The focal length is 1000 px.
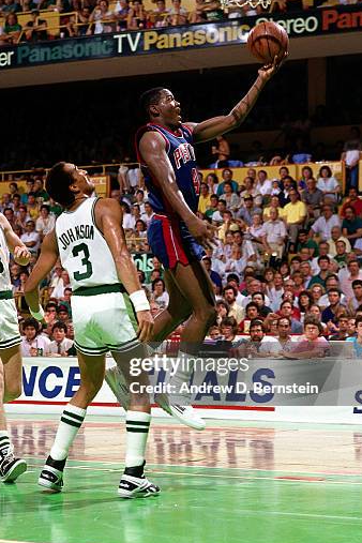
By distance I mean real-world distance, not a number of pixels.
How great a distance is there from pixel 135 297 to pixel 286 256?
34.9 feet

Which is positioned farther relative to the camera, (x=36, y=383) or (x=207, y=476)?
(x=36, y=383)

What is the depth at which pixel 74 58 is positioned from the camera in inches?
800

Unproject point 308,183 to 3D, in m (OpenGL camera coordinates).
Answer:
(2.21, 1.52, -17.27)

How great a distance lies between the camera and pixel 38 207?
20.3 metres

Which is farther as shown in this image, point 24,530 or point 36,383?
point 36,383

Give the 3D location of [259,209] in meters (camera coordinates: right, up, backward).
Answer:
(1.33, 1.05, -16.92)

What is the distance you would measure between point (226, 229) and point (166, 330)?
9.38m

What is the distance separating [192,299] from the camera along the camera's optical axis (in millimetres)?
7164

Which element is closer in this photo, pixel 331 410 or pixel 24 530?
pixel 24 530

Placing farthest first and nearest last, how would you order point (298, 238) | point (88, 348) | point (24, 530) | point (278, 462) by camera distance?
point (298, 238) > point (278, 462) > point (88, 348) > point (24, 530)

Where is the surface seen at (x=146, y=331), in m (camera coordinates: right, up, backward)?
(-0.21, -0.36, -6.03)

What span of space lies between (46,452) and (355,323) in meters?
5.31

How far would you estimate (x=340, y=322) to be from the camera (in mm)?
13168

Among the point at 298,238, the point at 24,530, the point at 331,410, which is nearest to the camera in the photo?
the point at 24,530

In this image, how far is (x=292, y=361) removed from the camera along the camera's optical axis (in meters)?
12.8

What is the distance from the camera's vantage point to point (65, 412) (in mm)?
6653

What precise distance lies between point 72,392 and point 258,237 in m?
4.46

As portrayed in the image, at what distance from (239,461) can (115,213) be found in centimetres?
297

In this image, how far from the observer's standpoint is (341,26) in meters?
18.0

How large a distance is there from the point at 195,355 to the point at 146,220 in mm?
11189

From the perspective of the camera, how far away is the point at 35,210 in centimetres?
2033

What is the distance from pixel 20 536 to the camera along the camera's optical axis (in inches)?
200
